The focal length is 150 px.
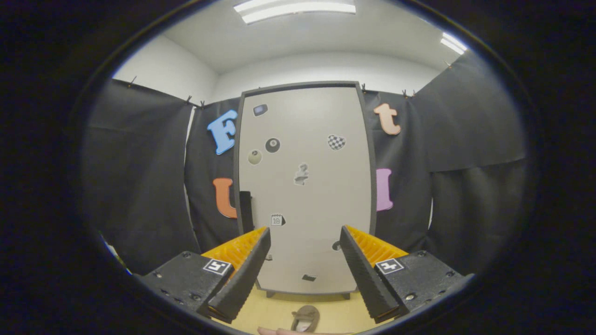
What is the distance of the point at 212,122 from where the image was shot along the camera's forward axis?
0.933m

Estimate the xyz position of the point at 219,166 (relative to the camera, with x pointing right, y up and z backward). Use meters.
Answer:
(-0.550, 0.016, -0.884)

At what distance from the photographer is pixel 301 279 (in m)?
0.348

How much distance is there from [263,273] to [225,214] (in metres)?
0.603

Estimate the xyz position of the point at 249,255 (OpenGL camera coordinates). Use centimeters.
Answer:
(-4.1, -7.6, -9.1)

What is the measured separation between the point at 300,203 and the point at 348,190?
126 millimetres

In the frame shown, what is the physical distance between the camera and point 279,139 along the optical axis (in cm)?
39.7

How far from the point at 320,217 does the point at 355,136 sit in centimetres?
25.9

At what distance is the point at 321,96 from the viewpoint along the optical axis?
0.390 meters

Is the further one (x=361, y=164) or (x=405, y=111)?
(x=405, y=111)

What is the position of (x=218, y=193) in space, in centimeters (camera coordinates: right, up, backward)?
(-54.3, -18.2, -85.4)

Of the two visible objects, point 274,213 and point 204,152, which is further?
point 204,152

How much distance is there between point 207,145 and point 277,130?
809 mm

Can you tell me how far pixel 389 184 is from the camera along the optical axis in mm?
845

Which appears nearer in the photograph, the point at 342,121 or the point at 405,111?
the point at 342,121

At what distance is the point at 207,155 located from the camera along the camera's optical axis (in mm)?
908

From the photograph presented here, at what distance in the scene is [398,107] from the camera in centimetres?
85.7

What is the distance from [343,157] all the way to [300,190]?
0.147m

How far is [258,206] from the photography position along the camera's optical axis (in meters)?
0.388

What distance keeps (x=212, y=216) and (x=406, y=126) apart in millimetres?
1524

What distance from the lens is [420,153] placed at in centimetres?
80.7
